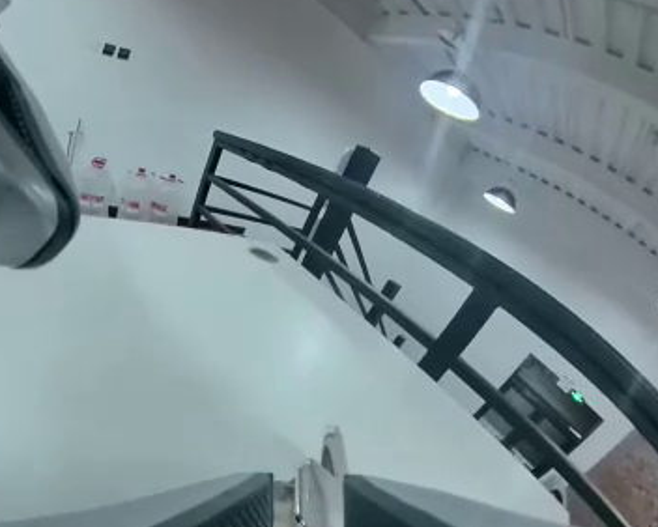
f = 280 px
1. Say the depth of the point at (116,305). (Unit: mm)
252mm
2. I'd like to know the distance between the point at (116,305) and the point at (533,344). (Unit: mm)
5993mm
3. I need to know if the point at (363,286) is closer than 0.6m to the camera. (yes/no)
No
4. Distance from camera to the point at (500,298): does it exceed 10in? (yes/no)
Yes
